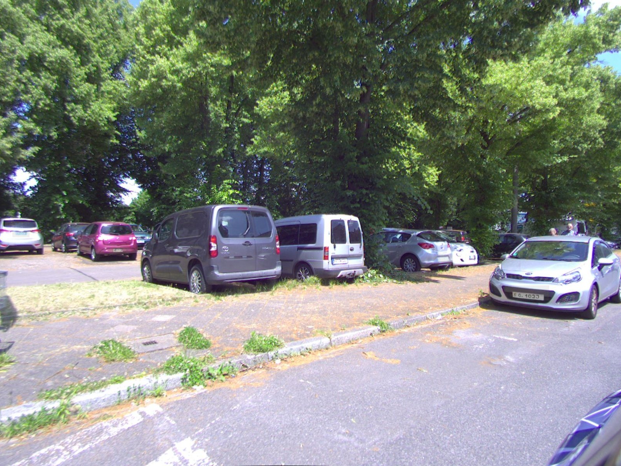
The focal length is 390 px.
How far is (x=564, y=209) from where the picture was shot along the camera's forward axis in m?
23.1

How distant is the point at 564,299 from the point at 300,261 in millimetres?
5353

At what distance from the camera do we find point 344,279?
382 inches

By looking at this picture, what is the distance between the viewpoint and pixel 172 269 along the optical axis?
8.18 meters

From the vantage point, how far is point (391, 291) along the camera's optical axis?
8.65 meters

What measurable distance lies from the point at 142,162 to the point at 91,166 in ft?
15.4

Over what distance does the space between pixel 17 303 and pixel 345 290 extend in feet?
19.5

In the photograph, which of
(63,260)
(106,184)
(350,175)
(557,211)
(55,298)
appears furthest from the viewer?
(106,184)

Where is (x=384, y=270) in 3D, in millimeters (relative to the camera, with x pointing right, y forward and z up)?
(2068, 10989, -1017)

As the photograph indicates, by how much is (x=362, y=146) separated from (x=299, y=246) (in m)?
3.63

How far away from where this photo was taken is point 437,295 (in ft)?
27.8

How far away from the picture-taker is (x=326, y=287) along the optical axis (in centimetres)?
864

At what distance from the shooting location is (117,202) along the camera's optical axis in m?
37.6

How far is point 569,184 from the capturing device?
77.5 ft

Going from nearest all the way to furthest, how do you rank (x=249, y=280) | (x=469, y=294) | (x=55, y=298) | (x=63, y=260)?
(x=55, y=298)
(x=249, y=280)
(x=469, y=294)
(x=63, y=260)

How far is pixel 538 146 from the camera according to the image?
17892 mm

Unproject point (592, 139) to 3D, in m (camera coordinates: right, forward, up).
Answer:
(13.94, 20.10, 4.46)

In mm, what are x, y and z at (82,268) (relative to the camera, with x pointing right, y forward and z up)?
(-7267, 11816, -1100)

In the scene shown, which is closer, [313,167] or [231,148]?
[313,167]

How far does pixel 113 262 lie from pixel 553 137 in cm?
2135

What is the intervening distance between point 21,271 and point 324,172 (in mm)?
9463

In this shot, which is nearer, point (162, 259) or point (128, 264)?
point (162, 259)

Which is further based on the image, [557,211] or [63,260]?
[557,211]
